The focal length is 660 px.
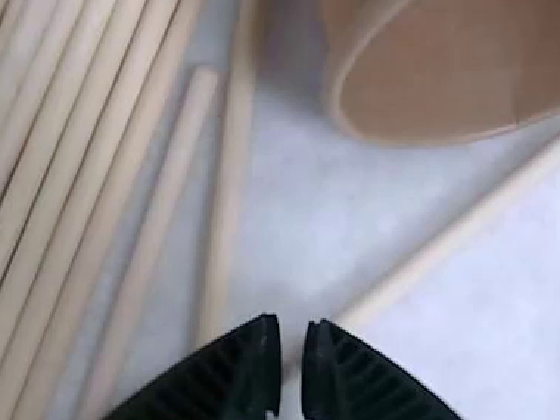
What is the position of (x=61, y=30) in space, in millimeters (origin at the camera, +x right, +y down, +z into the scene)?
(-43, -35, 137)

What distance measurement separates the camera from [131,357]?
130 millimetres

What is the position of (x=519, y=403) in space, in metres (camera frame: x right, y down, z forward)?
(0.047, 0.038, 0.126)

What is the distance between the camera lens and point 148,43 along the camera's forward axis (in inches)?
5.38

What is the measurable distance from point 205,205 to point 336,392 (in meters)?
0.047

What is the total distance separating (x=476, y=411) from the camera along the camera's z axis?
0.126 meters

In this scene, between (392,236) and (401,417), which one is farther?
(392,236)

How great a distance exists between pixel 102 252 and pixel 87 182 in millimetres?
14

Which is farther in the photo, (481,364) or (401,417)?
(481,364)

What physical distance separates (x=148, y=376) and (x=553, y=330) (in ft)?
0.262

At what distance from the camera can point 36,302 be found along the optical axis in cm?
13.1

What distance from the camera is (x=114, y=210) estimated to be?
0.132 meters

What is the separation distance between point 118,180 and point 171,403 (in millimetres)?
49

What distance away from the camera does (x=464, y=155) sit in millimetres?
132

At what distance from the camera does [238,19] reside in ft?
0.448

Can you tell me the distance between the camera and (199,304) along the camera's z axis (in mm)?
131

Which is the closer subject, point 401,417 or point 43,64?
point 401,417

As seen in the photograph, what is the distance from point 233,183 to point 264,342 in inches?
1.33

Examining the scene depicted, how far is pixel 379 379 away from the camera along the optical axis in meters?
0.109

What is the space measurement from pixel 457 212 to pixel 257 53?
0.167 ft

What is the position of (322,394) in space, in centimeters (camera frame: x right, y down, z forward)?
(0.7, 3.2, 11.3)
